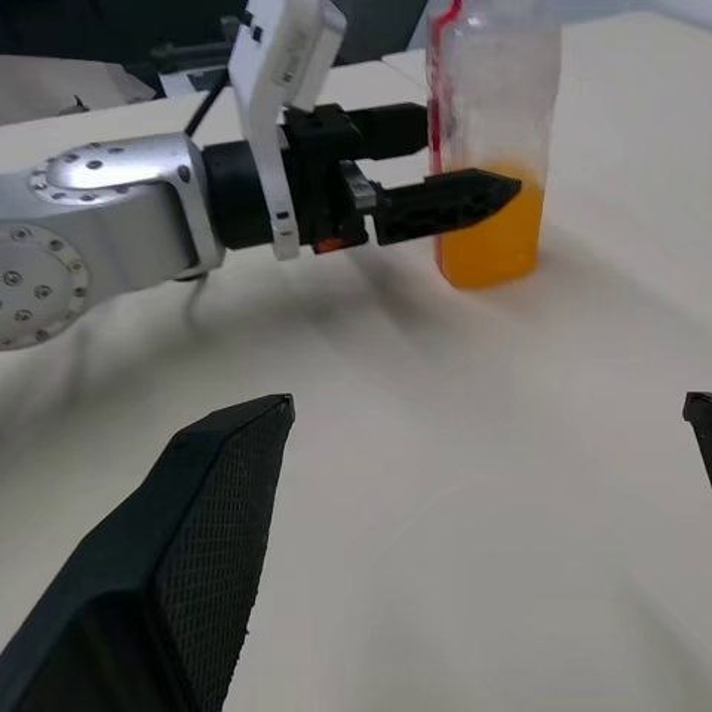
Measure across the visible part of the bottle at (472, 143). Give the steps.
Real size ≈ 6.1 cm
Endpoints: (430, 143), (549, 143)
Size in the image = 549 - 430 = 119 px
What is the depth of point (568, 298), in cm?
32.0
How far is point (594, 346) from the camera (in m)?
0.292
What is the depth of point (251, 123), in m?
0.240
